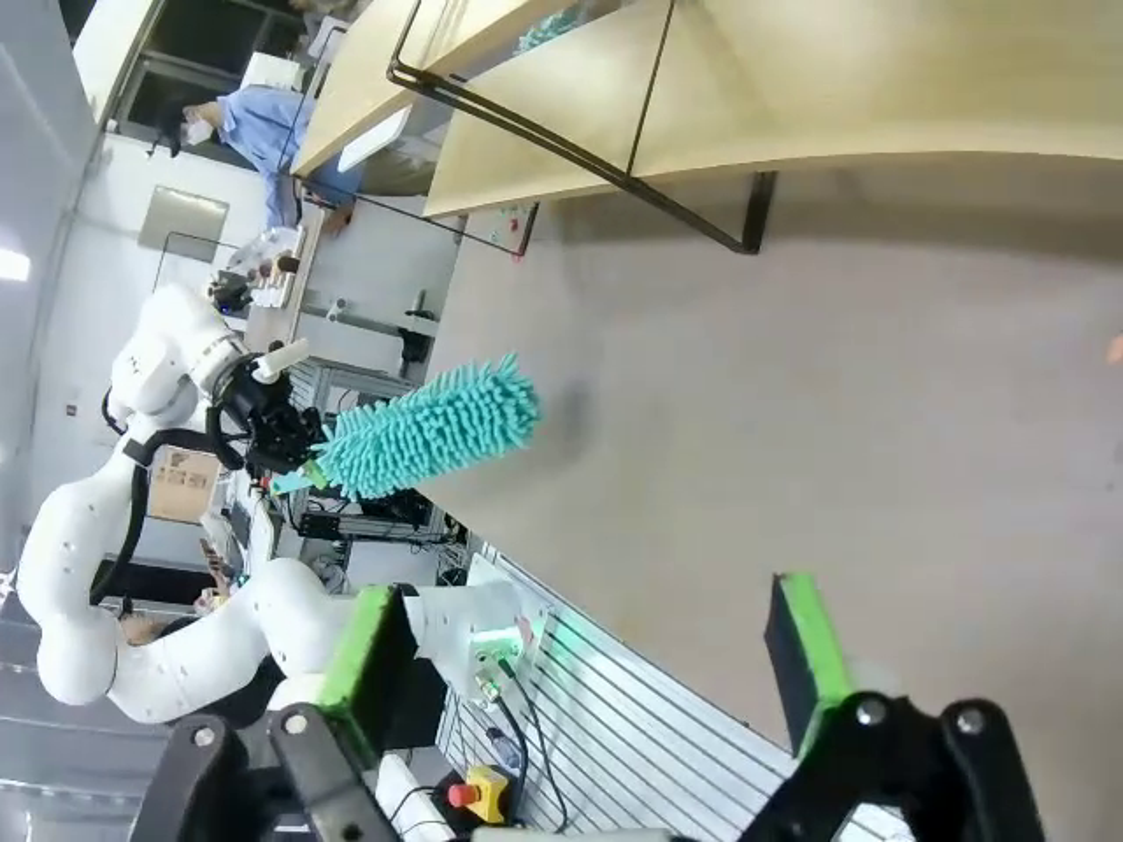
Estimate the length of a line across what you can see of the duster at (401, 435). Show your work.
Actual size ≈ 10.0 cm
Opposite edges: (389, 400), (418, 483)
Apparent size = sqrt((418 - 389)^2 + (483 - 400)^2) = 88 px
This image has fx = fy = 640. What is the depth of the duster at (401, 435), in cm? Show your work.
Distance from the camera = focal length * actual size / apparent size = 640 * 10.0 / 88 = 72.7 cm
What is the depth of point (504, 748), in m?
0.93
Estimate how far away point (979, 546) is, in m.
0.36
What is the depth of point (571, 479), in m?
0.71
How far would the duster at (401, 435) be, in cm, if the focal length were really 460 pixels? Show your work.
Distance from the camera = focal length * actual size / apparent size = 460 * 10.0 / 88 = 52.3 cm
